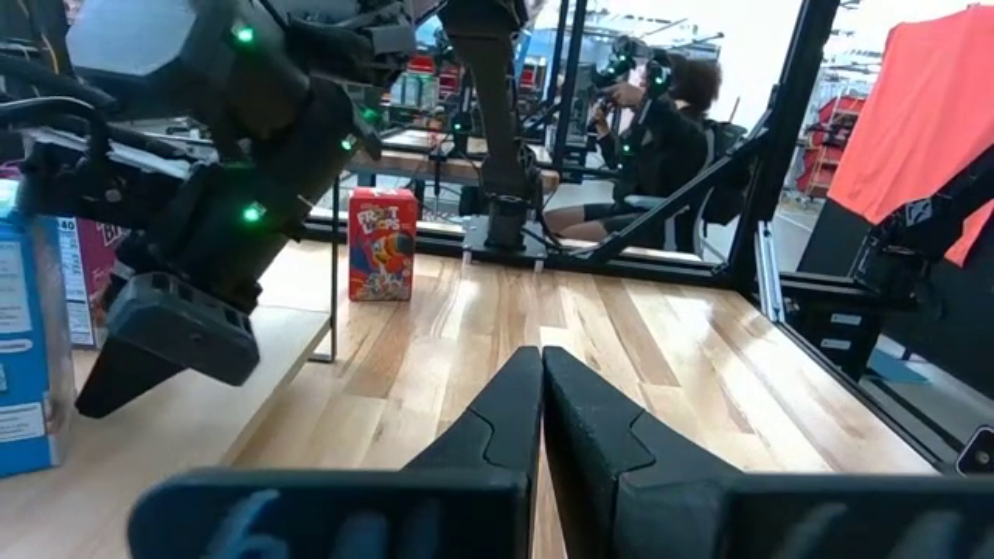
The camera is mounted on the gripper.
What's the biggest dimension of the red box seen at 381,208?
0.128 m

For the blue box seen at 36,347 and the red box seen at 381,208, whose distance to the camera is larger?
the red box

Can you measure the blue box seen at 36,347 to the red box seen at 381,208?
0.349 m

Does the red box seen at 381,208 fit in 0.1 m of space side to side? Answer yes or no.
yes

